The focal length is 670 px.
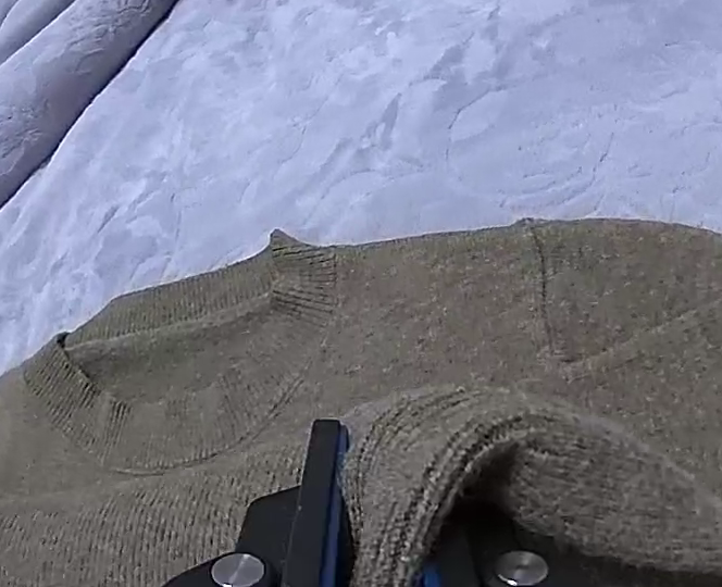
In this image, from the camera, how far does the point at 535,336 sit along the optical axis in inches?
7.96

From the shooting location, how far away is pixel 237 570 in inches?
3.16

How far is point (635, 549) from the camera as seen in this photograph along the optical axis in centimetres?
11.0

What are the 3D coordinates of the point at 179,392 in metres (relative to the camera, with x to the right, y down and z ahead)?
(-0.077, 0.043, 0.278)

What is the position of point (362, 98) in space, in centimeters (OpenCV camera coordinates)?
(0.1, -9.3, 31.0)

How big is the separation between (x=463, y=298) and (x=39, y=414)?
0.214 meters

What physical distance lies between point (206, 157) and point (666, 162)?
0.782 ft

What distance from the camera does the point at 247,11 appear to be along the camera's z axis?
17.77 inches

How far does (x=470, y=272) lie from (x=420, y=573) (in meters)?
0.151

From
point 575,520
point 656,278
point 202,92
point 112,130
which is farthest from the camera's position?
point 112,130

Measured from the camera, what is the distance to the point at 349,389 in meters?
0.232

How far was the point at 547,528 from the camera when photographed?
0.108 m

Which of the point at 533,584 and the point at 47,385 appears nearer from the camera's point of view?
the point at 533,584

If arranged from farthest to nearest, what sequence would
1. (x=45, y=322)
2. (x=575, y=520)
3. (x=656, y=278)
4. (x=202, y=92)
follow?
1. (x=202, y=92)
2. (x=45, y=322)
3. (x=656, y=278)
4. (x=575, y=520)

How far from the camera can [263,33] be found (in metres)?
0.413

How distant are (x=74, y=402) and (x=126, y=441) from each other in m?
0.040

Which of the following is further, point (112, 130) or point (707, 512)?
point (112, 130)

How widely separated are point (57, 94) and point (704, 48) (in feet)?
1.563

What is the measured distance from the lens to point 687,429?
0.160m

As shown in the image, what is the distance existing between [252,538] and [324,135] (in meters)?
0.246

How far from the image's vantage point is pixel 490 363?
0.677ft

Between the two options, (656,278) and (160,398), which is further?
(160,398)

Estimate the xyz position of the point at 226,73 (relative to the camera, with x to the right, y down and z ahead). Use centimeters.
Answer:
(-8.6, -14.0, 40.6)
